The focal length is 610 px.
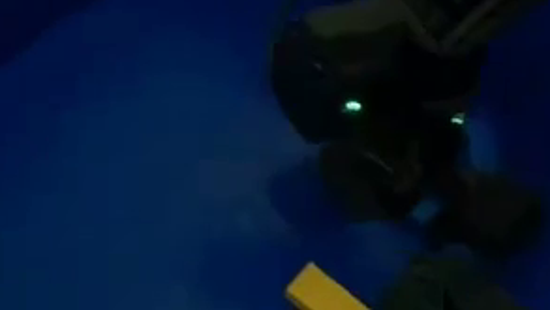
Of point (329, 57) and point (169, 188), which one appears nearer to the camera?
point (329, 57)

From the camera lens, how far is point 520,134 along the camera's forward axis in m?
0.497

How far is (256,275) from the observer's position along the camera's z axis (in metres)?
0.443

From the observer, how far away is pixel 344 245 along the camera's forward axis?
46.3 centimetres

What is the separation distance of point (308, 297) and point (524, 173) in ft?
0.633

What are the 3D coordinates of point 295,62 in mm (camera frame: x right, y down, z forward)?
(12, -49, 331)

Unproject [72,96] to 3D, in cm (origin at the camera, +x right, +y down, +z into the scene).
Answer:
(-14.9, -4.3, 49.4)

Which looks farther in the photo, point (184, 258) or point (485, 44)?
point (184, 258)

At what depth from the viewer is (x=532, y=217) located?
0.371 meters

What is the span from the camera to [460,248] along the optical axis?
0.407m

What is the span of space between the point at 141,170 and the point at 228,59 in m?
0.132

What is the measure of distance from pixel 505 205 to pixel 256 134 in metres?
0.216

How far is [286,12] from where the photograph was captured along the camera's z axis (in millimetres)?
590

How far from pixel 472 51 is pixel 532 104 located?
0.189 meters

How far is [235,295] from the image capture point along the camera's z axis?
433mm

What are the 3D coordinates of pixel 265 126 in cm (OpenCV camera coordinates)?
(-0.5, -2.3, 51.6)

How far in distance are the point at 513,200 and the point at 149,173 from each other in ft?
0.867

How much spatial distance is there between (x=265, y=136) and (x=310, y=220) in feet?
0.276

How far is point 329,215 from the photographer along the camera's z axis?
0.477 metres

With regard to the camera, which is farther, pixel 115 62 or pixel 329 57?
pixel 115 62

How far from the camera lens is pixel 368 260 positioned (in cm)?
45.8
